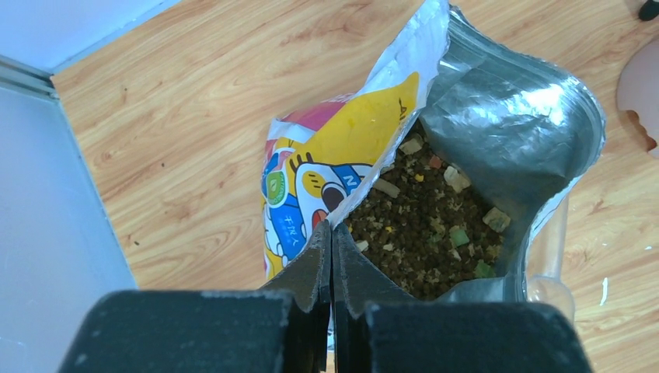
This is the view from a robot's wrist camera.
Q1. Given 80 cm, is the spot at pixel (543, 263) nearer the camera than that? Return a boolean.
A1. true

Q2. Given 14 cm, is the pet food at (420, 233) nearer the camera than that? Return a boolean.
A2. false

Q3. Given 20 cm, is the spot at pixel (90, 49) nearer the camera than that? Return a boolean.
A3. false

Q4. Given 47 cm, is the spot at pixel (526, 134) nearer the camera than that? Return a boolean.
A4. true

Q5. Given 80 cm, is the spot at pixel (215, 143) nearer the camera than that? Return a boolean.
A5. true

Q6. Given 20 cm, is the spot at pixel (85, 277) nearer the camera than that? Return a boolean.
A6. false

